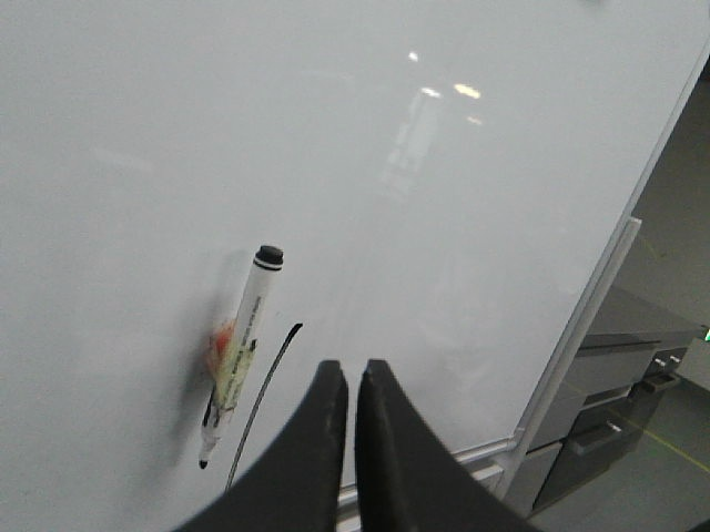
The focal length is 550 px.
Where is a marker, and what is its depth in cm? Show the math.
Position in the image: (230, 374)
Opposite edges: (224, 353), (250, 362)
Size in pixels = sqrt((250 - 224)**2 + (362 - 353)**2) = 28 px
True size ~ 1.5 cm
Depth = focal length * true size / size in pixels = 550 * 1.5 / 28 = 29.5 cm
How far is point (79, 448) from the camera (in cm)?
28.0
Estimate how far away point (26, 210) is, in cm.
21.7
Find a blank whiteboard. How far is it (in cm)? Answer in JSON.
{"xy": [439, 157], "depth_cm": 37.3}
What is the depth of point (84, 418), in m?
0.275
